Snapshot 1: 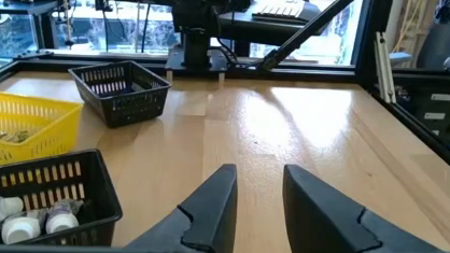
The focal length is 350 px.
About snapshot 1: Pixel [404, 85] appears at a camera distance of 75 centimeters.
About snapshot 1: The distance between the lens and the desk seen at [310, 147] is 48 centimeters.
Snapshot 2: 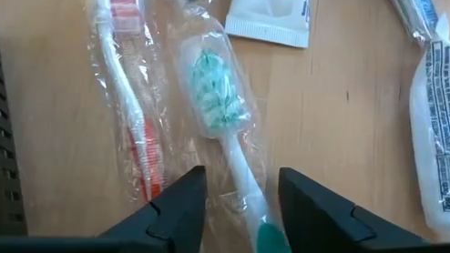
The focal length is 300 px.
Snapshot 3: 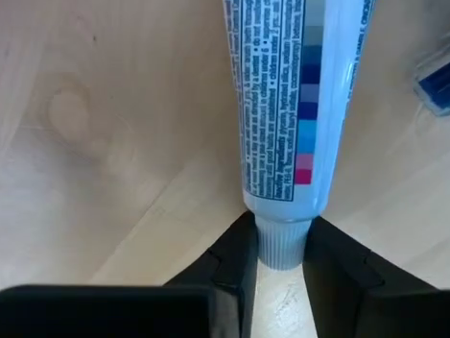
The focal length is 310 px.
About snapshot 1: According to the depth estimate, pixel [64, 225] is 26 centimeters from the camera.
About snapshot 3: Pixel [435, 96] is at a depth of 8 centimeters.
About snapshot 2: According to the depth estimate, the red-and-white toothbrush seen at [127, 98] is 11 centimeters from the camera.
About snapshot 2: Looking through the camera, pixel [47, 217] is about 10 centimeters away.
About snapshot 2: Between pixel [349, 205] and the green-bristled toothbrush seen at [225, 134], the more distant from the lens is the green-bristled toothbrush seen at [225, 134].
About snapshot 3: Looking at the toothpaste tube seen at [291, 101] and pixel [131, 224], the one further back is pixel [131, 224].
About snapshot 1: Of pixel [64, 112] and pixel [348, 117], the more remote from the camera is pixel [348, 117].
